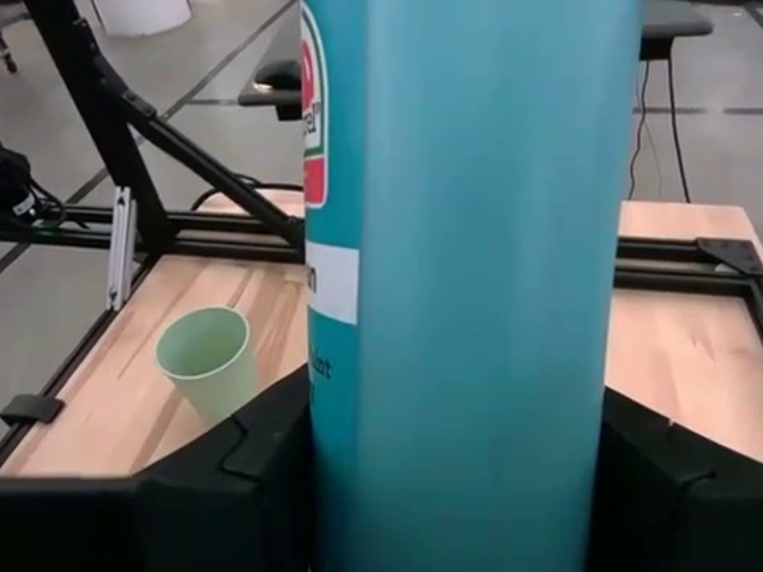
Query: Say whether the tall blue bottle located at x=476, y=96 is less than 3 cm from the pincer tips. (yes/no)
Result: No
